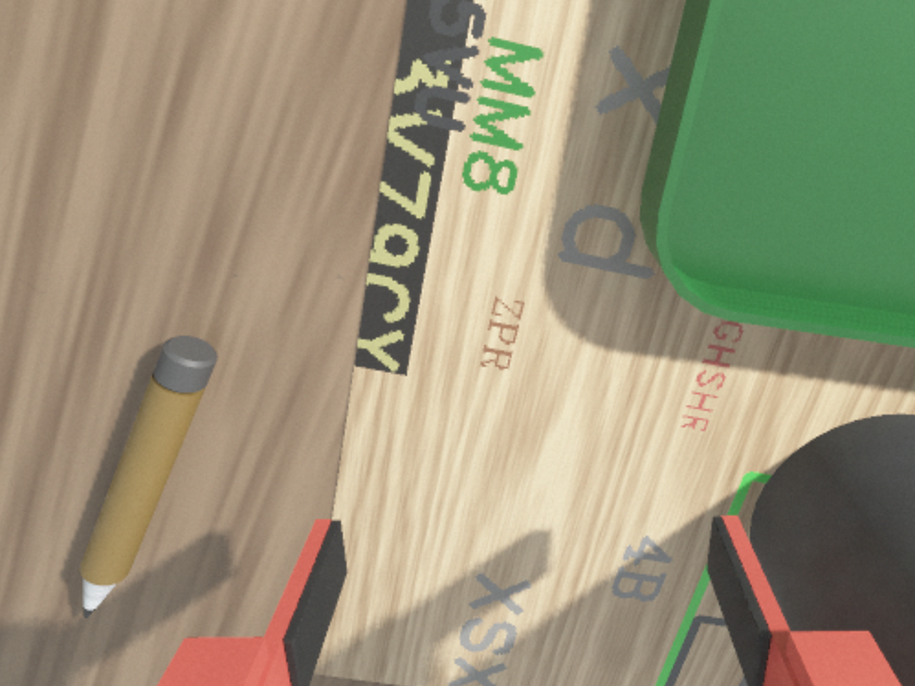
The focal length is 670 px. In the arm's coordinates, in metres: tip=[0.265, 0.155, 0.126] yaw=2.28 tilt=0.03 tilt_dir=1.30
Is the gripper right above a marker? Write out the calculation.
Marker: pixel (145, 463)
Where the gripper would land: (524, 457)
Offset right in the picture ≈ -0.093 m
Offset up in the picture ≈ 0.008 m
Picture right, in the arm's axes = (cos(yaw), sin(yaw)) = (cos(2.28), sin(2.28)) = (-0.651, 0.759)
Picture up, in the arm's axes = (-sin(yaw), cos(yaw)) = (-0.759, -0.651)
Move = offset right × picture right + offset up × picture up = -0.093 × (-0.651, 0.759) + 0.008 × (-0.759, -0.651) = (0.054, -0.076) m
Target = tip + move = (0.265, 0.155) + (0.054, -0.076) = (0.319, 0.079) m
Distance to move = √(0.054² + (-0.076)²) = 0.093 m
Lined up (within 0.02 m)? 0.093 ≥ 0.02, so no
